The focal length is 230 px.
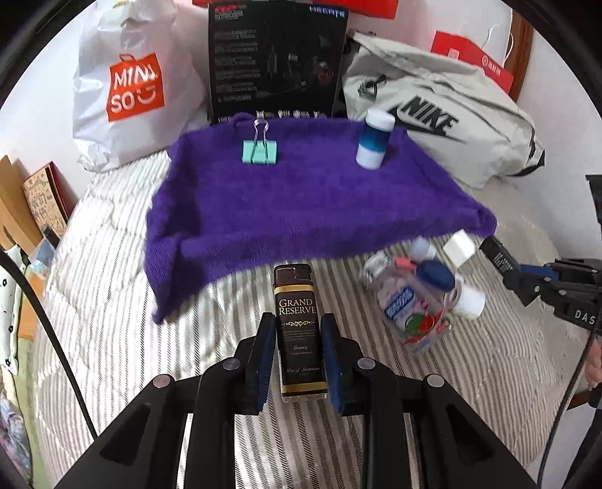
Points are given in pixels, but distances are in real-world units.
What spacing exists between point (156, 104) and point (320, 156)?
0.763ft

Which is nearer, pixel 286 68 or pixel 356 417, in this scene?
pixel 356 417

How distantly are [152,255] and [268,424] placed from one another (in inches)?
5.25

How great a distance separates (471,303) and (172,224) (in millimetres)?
250

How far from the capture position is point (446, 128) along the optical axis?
0.26 m

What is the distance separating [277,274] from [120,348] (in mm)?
141

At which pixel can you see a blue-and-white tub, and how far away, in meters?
(374, 141), 0.240 meters

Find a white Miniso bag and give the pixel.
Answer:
(124, 87)

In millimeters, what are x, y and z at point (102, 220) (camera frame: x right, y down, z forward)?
(-237, -49, 203)

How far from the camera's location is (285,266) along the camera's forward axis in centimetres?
13.3

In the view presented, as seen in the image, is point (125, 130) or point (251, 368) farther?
point (125, 130)

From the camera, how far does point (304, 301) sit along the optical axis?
0.12 metres

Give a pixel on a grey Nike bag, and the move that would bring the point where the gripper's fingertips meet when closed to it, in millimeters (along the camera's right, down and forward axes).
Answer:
[444,124], offset (226, -244, 125)

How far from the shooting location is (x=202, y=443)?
1.59 inches

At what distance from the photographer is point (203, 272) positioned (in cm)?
16.1

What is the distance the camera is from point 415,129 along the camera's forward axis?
29.0cm

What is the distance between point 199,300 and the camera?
0.535ft

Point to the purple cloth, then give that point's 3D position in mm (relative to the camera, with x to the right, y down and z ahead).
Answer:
[294, 199], at (-3, -60, 224)

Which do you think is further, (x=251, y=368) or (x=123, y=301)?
(x=123, y=301)

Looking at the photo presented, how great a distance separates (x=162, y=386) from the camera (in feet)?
0.19

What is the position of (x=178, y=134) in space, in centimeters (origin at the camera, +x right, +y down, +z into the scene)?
(-18.0, -19.1, 27.8)

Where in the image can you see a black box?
(278, 60)

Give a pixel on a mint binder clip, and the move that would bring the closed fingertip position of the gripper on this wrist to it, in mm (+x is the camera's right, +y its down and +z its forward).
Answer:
(260,151), offset (-43, -165, 121)
